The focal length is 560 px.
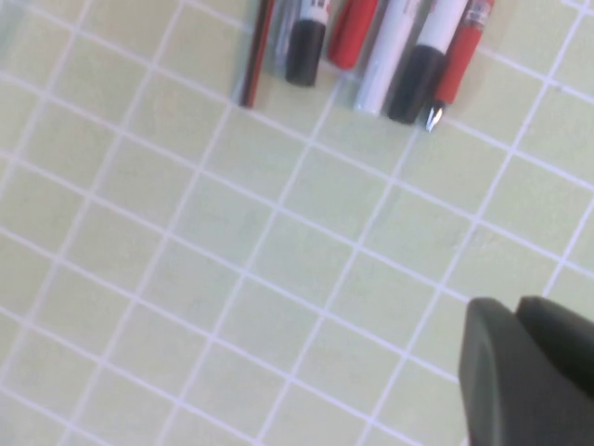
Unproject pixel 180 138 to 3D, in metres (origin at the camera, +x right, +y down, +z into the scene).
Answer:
(-0.059, -0.049, 0.306)

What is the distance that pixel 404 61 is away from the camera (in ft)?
0.943

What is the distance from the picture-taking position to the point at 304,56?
11.18 inches

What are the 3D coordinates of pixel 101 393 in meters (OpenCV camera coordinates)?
(-0.104, 0.091, 0.313)

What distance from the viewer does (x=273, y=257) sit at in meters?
0.302

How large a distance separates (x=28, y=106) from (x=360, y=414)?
0.248 meters

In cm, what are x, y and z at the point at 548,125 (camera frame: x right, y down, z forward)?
(13.2, -5.3, 28.8)

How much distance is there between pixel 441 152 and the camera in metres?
0.293

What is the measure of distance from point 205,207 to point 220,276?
3.8cm

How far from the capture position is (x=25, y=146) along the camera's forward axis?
31.4cm

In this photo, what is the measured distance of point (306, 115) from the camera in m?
0.299

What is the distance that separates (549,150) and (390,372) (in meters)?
0.140

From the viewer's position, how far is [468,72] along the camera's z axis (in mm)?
292

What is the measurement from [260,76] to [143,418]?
19.7 centimetres

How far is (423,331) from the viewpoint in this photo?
0.295 m

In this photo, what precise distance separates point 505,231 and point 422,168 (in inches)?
2.09

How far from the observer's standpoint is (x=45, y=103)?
31.3 centimetres

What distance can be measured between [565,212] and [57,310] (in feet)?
0.906
